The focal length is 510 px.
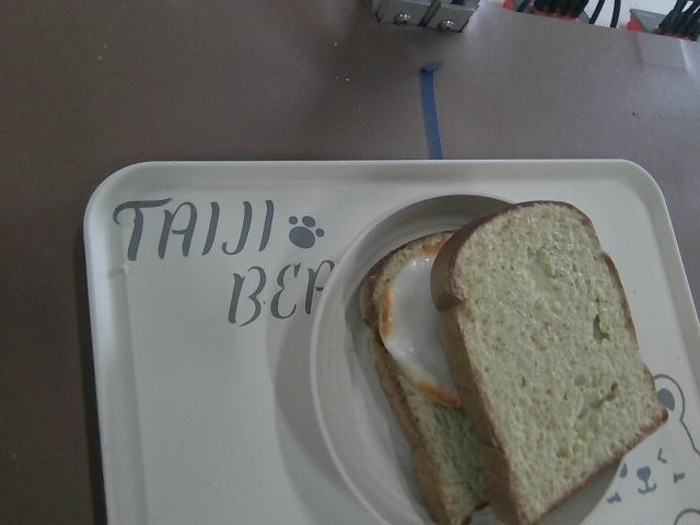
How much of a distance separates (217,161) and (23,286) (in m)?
0.109

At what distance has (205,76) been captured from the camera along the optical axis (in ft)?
0.923

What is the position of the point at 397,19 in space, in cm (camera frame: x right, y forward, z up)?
(3.1, 33.3, 16.2)

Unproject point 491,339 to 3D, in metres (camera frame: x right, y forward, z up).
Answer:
(0.067, 0.242, -0.035)

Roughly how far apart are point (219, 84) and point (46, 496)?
21.7cm

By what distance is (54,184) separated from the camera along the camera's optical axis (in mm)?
241

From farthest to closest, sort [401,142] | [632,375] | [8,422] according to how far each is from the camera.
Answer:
[401,142] → [632,375] → [8,422]

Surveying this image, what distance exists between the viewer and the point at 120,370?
0.232 metres

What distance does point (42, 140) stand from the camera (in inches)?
9.59

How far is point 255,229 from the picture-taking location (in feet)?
0.886

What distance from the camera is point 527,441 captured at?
24.5 centimetres

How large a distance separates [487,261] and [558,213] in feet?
0.182

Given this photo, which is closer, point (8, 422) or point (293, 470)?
point (8, 422)

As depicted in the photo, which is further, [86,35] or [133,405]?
[86,35]

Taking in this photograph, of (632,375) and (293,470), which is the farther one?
(632,375)

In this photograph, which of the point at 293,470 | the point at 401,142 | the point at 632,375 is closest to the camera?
the point at 293,470

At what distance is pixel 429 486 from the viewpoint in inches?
10.36

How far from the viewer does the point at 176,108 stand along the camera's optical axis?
0.888 ft

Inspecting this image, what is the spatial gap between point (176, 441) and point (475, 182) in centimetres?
23.0

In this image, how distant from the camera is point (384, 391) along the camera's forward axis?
27.4 cm

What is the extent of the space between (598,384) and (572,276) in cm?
5.9

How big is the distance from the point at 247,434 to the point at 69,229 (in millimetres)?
129

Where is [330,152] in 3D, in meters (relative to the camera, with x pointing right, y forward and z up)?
(-0.012, 0.298, 0.066)
